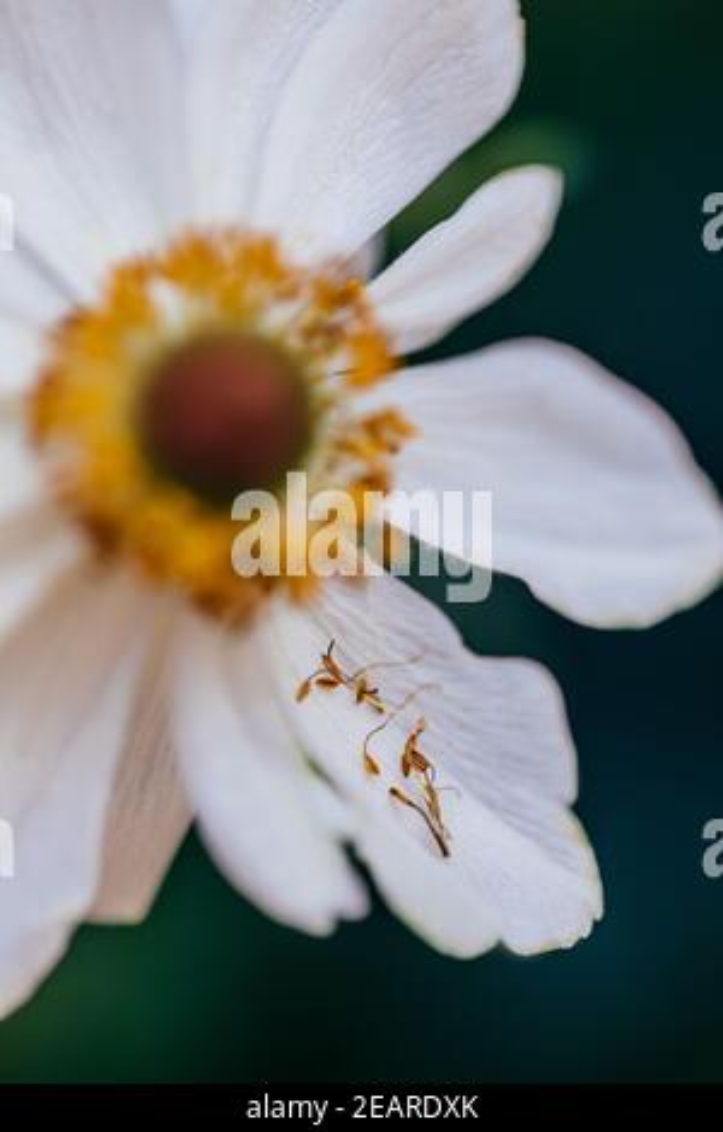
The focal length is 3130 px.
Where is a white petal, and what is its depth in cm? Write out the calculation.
Pixel: (471, 762)
Endpoints: (331, 584), (557, 945)
Apparent size = sqrt((557 - 331)^2 + (945 - 584)^2) = 426 px
Physical size: about 2.5 cm
Distance from the camera = focal length * physical size / apparent size = 3130 * 2.5 / 426 = 18.4 cm
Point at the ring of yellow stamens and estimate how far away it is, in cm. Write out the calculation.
Pixel: (172, 323)
Endpoints: (75, 516), (345, 275)
Apparent size = sqrt((345 - 75)^2 + (516 - 275)^2) = 362 px
Physical size: about 2.1 cm
Distance from the camera = focal length * physical size / apparent size = 3130 * 2.1 / 362 = 18.2 cm
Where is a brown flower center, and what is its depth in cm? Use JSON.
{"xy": [227, 415], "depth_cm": 17.7}
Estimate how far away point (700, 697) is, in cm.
23.6
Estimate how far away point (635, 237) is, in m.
0.235
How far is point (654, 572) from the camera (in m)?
0.176
